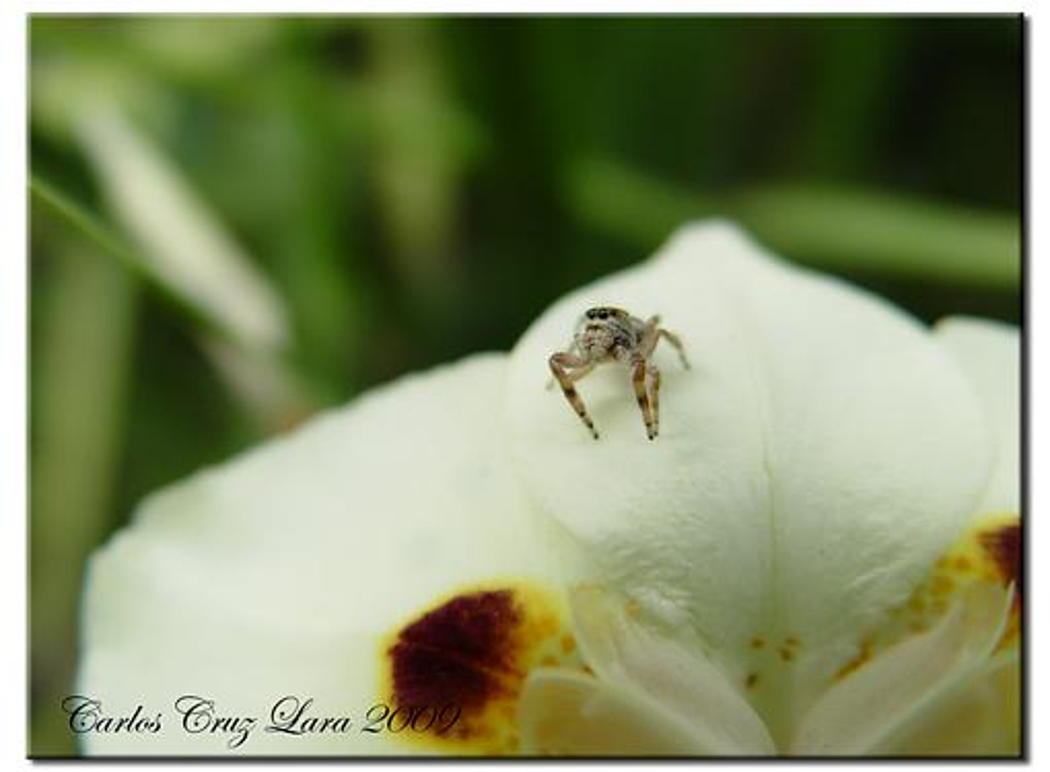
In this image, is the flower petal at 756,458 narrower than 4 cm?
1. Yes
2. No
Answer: 1.
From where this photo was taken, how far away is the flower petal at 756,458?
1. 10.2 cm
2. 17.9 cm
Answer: 1.
